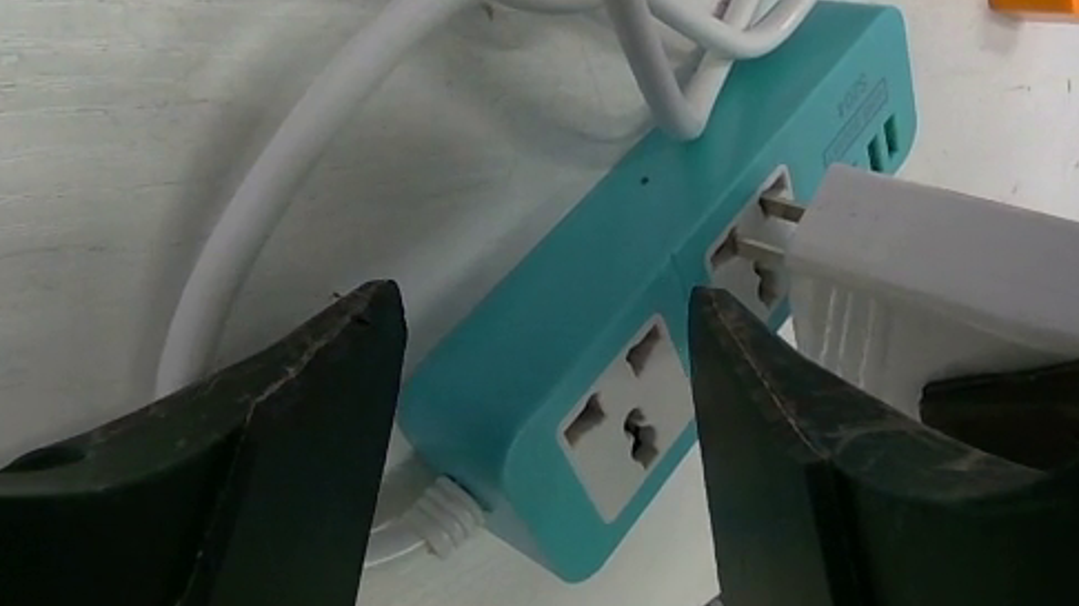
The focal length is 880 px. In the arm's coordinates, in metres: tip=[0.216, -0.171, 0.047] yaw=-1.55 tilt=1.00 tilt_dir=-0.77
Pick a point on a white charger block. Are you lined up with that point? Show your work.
White charger block: at (918, 283)
Where the gripper would land if it went straight down: (429, 267)
Gap right in the image ≈ 0.053 m
Gap up in the image ≈ 0.000 m
Image right, in the arm's axes = (cos(yaw), sin(yaw)) = (cos(-1.55), sin(-1.55)) = (0.021, -1.000)
Image up, in the arm's axes = (-sin(yaw), cos(yaw)) = (1.000, 0.021)
Move = gap right × image right + gap up × image up = 0.053 × (0.021, -1.000) + 0.000 × (1.000, 0.021) = (0.001, -0.053) m
New position = tip + move = (0.216, -0.171) + (0.001, -0.053) = (0.217, -0.224) m
Distance to move = √(0.001² + (-0.053)²) = 0.053 m
Lined up (within 0.02 m)? 0.053 ≥ 0.02, so no
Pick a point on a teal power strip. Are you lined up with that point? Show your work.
Teal power strip: at (553, 405)
Where the gripper would land if it went straight down: (429, 267)
Gap right in the image ≈ 0.004 m
Gap up in the image ≈ -0.021 m
Image right, in the arm's axes = (cos(yaw), sin(yaw)) = (cos(-1.55), sin(-1.55)) = (0.021, -1.000)
Image up, in the arm's axes = (-sin(yaw), cos(yaw)) = (1.000, 0.021)
Move = gap right × image right + gap up × image up = 0.004 × (0.021, -1.000) + (-0.021) × (1.000, 0.021) = (-0.021, -0.004) m
New position = tip + move = (0.216, -0.171) + (-0.021, -0.004) = (0.195, -0.175) m
Distance to move = √((-0.021)² + (-0.004)²) = 0.021 m
Lined up (within 0.02 m)? 0.021 ≥ 0.02, so no
